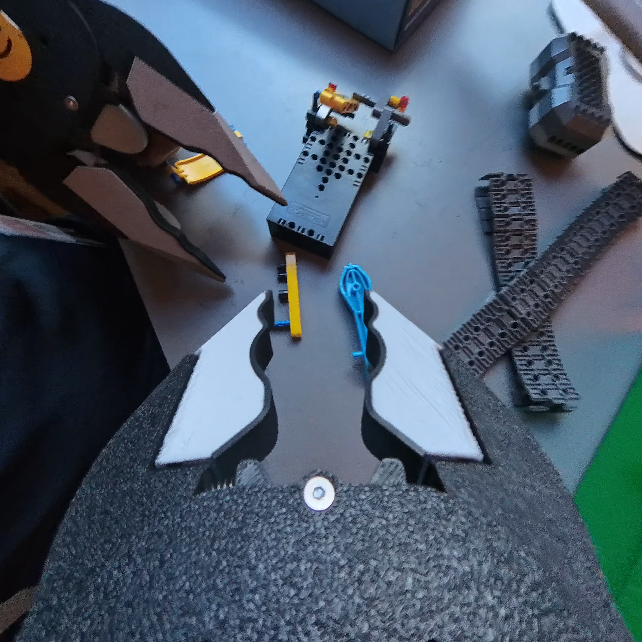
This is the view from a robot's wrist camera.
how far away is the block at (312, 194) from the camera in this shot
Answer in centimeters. Maybe 21.5 centimeters.
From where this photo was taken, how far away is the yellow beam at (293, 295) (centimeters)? About 21.4 centimeters from the camera.
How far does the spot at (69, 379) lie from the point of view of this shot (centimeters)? Roughly 19.9 centimeters from the viewpoint.
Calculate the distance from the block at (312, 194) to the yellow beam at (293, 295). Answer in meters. It comes to 0.082 meters.
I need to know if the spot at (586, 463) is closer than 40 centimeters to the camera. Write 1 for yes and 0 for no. 1
